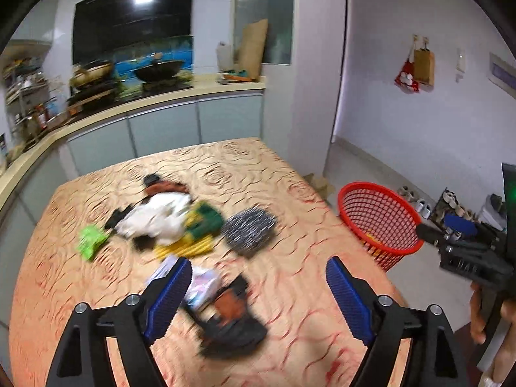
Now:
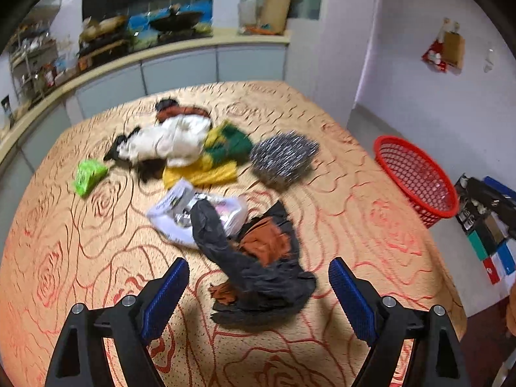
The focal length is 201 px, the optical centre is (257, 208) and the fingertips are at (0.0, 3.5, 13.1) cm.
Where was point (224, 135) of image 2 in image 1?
[201, 214]
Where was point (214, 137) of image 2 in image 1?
[193, 217]
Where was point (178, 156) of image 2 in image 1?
[166, 237]
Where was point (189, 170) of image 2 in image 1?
[175, 245]
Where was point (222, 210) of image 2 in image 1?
[201, 281]
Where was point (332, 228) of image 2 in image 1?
[290, 285]
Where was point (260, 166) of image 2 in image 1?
[230, 240]
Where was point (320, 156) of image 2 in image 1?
[283, 221]
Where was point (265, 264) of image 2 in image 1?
[228, 322]
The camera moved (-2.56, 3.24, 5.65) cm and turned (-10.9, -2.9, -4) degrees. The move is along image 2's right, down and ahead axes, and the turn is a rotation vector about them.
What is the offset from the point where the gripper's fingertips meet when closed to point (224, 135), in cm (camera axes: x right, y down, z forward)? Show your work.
Match in image 1: (201, 214)
Lens distortion: too large to triangulate
Depth ≈ 21.0 cm
Right of the camera ≈ -3.6 cm
Down from the camera ≈ -8.0 cm
Offset = (right, down, depth) - fingertips = (-3.6, -8.0, 21.0) - (0.0, 3.5, 13.1) = (-3.6, -11.5, 7.9) cm
If I closed now, would that point be between the fingertips? no
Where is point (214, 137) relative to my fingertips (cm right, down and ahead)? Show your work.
Match in image 1: (193, 217)
Lens distortion: too large to triangulate
Depth ≈ 18.9 cm
Right of the camera ≈ -4.3 cm
Down from the camera ≈ -7.1 cm
Offset = (right, down, depth) - fingertips = (-4.3, -7.1, 18.9) - (0.0, 3.5, 13.1) = (-4.3, -10.6, 5.8) cm
If I closed now, would that point be between the fingertips? no
